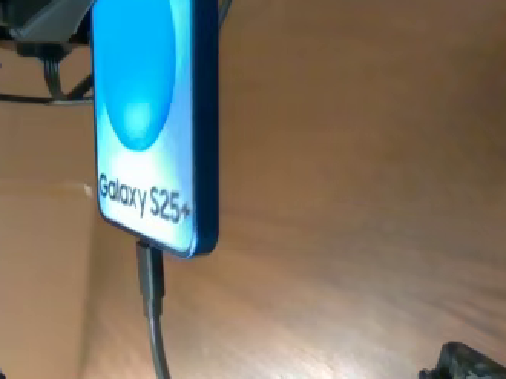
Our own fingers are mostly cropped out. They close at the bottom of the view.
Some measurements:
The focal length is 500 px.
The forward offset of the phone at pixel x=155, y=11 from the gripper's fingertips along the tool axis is 7 cm.
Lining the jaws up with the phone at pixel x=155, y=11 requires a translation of 2 cm to the left and 6 cm up.
